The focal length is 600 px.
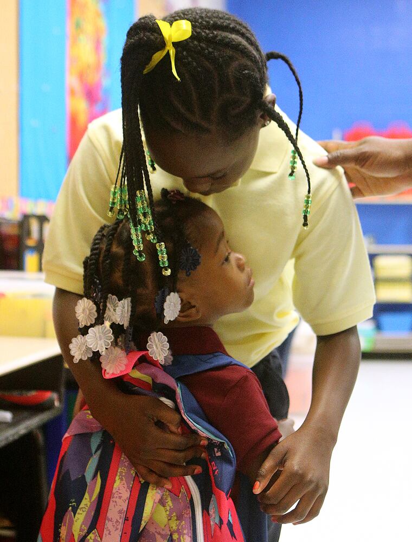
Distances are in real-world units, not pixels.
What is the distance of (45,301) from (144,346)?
0.98 m

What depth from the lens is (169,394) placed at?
3.18 feet

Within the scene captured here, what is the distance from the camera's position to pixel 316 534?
226 centimetres

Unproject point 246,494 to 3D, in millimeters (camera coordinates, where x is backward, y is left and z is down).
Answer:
(-1029, -71, 386)

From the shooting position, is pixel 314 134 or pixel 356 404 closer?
pixel 356 404

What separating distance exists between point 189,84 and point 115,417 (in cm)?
52

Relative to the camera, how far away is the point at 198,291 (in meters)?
1.02

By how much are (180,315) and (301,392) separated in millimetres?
2484

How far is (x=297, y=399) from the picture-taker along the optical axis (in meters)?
3.35

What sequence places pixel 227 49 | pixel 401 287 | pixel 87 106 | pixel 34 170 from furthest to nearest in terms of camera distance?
pixel 401 287 > pixel 87 106 > pixel 34 170 > pixel 227 49

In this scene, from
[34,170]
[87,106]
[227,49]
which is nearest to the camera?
[227,49]

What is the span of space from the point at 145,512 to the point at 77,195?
530 millimetres

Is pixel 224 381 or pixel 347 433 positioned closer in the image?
pixel 224 381

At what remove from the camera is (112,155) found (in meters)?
1.02

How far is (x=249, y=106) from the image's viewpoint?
0.86 m

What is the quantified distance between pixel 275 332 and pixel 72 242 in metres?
0.45

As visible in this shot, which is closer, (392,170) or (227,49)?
(227,49)

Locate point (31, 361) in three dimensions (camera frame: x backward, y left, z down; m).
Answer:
(-1.57, 0.46, 0.24)

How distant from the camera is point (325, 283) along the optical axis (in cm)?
108

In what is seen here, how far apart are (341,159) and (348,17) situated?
581 cm

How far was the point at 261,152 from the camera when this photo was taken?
42.4 inches

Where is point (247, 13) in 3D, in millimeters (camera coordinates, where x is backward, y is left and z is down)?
(-6422, -447, -2779)

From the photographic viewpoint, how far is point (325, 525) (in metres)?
2.33
